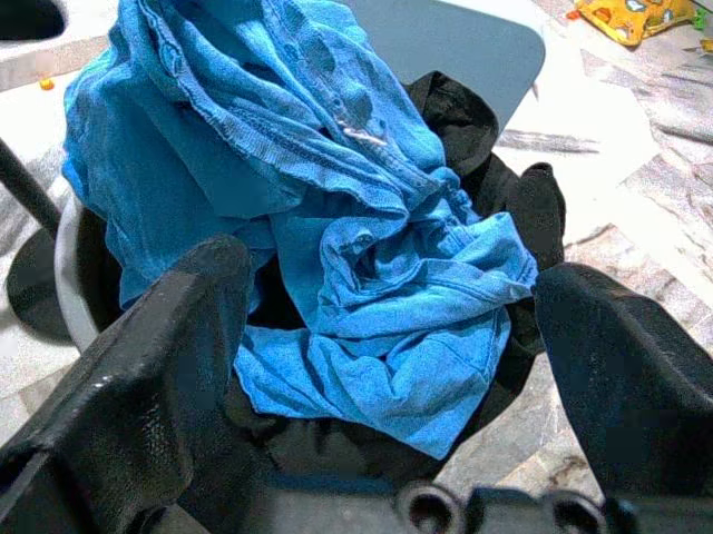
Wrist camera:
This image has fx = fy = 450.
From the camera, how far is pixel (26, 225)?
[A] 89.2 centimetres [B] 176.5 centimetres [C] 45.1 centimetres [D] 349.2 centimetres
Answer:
A
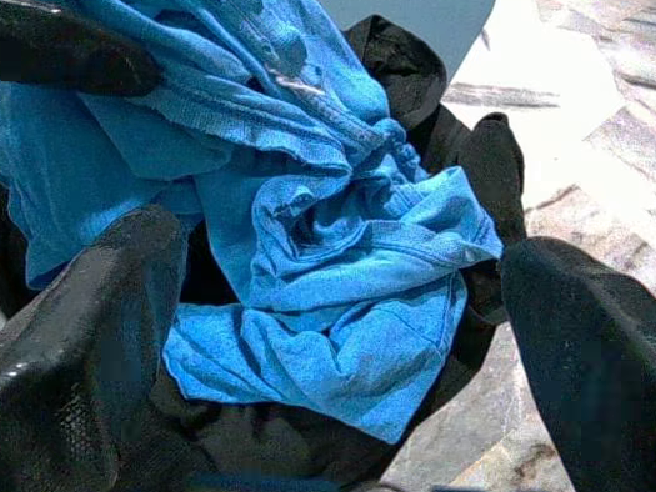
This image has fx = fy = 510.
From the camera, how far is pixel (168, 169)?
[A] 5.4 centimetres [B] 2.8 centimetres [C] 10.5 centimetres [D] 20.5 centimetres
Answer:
D
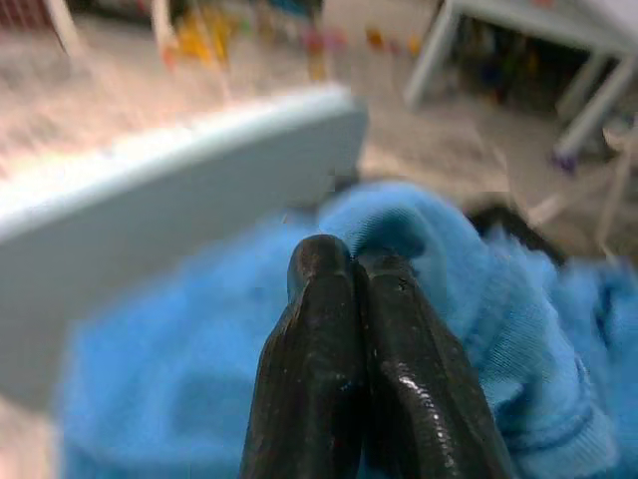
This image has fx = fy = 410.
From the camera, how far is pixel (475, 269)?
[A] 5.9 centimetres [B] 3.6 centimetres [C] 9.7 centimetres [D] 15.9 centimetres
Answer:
C
